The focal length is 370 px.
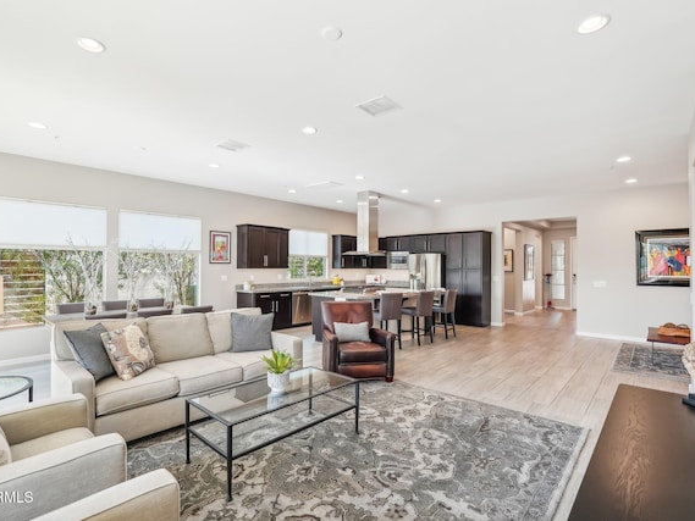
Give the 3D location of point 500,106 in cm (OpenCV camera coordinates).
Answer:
(140, -141, 343)

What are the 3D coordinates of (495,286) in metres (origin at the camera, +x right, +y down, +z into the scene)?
(3.37, 0.58, 8.57)

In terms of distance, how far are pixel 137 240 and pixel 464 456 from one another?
19.1 ft

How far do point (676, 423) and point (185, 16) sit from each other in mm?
3156

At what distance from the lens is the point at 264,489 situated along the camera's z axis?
87.4 inches

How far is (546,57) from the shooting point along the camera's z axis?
2642 millimetres

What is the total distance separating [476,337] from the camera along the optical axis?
23.2 ft

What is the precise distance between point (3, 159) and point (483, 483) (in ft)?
21.7

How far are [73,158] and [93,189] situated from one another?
659mm

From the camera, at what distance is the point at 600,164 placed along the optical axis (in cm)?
530

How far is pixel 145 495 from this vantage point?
127 cm

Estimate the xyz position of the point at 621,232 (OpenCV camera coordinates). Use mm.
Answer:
(5036, -521, 6977)

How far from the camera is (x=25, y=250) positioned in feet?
16.5

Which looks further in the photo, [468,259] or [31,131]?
[468,259]

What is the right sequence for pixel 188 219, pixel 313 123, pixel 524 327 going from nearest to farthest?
pixel 313 123
pixel 188 219
pixel 524 327

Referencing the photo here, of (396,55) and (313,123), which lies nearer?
(396,55)

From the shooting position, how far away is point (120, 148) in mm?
4602

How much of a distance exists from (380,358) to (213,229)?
177 inches

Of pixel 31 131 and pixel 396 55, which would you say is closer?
pixel 396 55

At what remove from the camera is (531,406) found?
3619mm

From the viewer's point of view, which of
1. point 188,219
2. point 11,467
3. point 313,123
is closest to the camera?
point 11,467

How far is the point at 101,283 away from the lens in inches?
224

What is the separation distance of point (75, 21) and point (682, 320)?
29.1 feet
